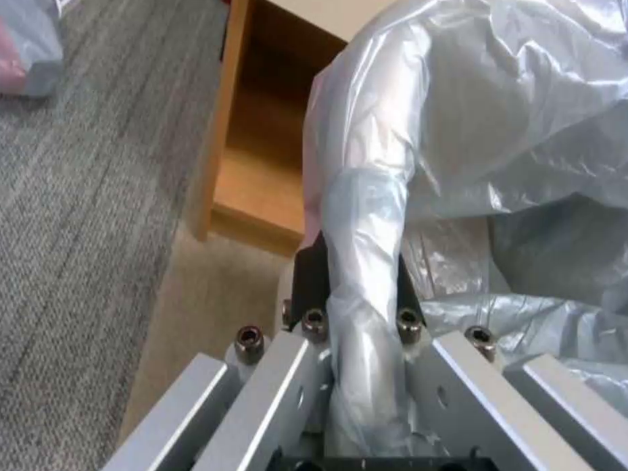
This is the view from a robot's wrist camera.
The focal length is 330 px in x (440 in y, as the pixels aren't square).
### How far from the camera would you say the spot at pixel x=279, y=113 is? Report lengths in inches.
Approximately 20.6 in.

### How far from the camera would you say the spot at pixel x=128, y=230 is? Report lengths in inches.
Approximately 16.8 in.

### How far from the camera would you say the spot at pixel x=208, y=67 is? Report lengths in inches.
Approximately 24.1 in.

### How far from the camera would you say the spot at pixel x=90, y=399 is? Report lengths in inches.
Approximately 13.4 in.

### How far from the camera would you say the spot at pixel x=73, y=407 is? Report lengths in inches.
Approximately 13.0 in.

